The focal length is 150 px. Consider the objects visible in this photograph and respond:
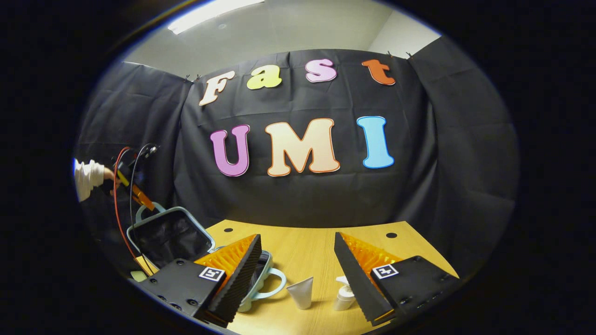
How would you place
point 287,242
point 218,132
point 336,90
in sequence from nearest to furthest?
point 287,242, point 336,90, point 218,132

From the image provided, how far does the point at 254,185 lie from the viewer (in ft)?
2.638

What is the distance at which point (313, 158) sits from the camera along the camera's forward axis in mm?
748

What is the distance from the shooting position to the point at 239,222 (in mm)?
873

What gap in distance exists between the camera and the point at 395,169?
666 millimetres

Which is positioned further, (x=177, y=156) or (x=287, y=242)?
(x=177, y=156)

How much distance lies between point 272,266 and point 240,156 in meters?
0.647

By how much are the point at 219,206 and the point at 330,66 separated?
1283 millimetres

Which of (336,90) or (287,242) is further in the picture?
(336,90)

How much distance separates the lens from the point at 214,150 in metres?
0.812

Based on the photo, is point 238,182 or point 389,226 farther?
point 238,182

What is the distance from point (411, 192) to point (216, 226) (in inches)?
47.60

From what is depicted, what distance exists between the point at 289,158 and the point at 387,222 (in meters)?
0.690

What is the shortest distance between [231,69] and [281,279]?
4.891ft

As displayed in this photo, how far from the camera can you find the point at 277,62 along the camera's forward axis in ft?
2.476

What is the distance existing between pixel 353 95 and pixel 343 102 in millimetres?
86

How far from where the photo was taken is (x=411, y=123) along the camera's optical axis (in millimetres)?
625

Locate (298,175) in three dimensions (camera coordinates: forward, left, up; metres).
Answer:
(0.762, -0.002, -0.020)

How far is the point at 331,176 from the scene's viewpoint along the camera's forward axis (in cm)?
73.4

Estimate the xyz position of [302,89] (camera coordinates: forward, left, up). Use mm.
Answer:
(754, -27, 563)

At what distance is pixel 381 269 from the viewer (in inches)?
2.45

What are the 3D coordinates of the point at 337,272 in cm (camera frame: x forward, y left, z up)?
(39.7, -14.0, -40.3)

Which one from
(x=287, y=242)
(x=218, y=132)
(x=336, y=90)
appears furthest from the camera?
(x=218, y=132)
